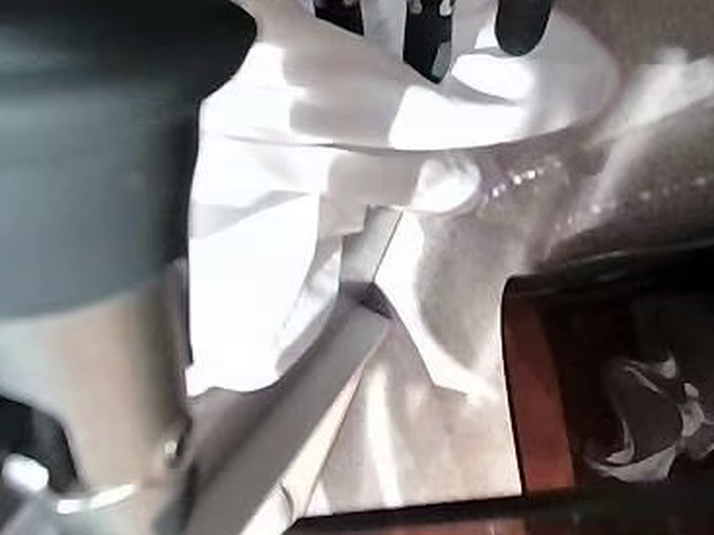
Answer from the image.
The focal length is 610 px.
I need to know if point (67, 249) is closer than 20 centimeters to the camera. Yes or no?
Yes.
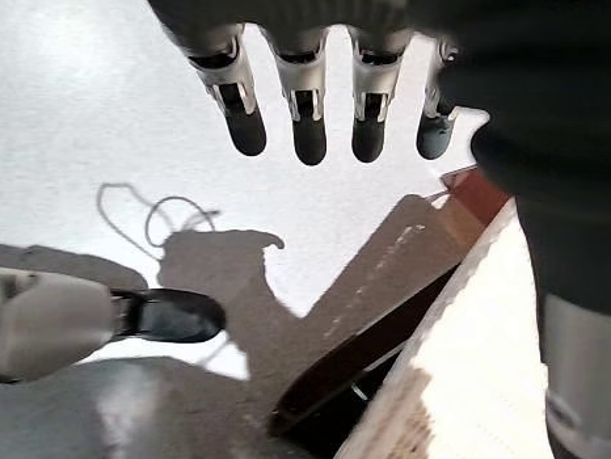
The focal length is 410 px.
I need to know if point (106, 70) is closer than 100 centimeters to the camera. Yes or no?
Yes.
